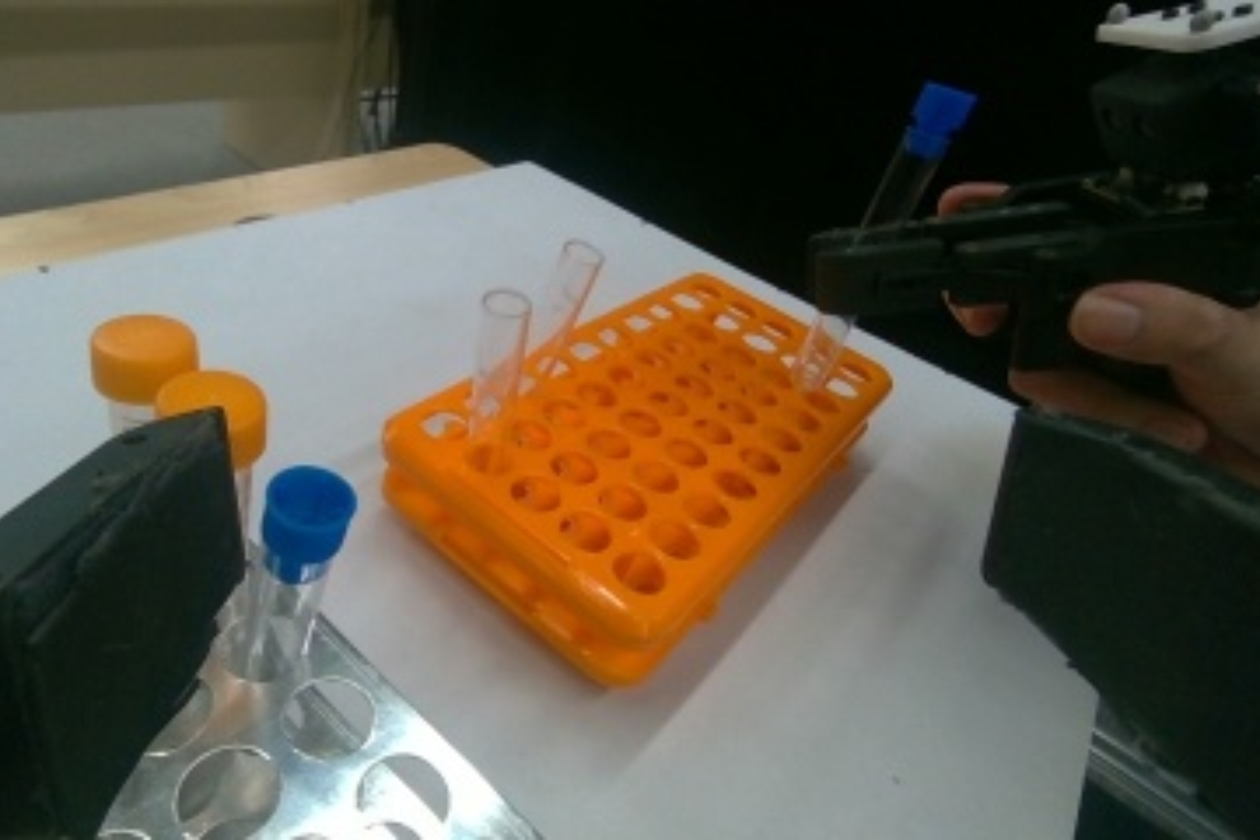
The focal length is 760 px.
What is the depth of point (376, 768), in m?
0.153
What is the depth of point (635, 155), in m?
1.299
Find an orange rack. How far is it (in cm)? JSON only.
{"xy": [607, 512], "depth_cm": 27.6}
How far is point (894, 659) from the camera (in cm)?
30.0
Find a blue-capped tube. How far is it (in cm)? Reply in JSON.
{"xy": [943, 110], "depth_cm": 24.1}
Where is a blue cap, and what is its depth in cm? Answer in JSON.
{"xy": [306, 498], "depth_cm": 14.4}
